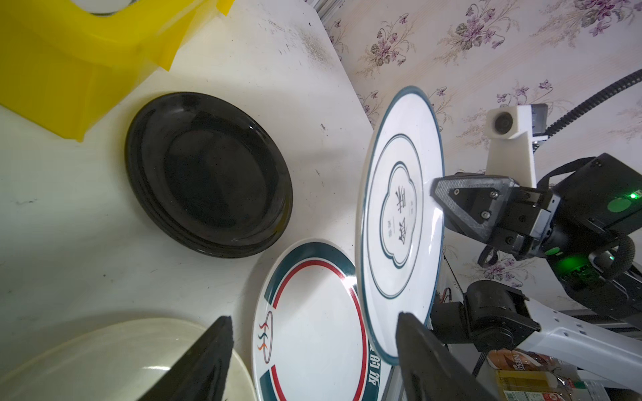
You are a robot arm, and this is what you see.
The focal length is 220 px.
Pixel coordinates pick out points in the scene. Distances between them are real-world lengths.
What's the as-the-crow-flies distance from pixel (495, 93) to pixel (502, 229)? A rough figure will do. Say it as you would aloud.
Fifty centimetres.
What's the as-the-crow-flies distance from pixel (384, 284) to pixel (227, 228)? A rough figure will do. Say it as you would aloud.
Thirteen centimetres.
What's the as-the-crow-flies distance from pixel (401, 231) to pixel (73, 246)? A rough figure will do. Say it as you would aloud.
Twenty-one centimetres.
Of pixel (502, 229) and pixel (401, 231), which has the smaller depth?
Pixel (401, 231).
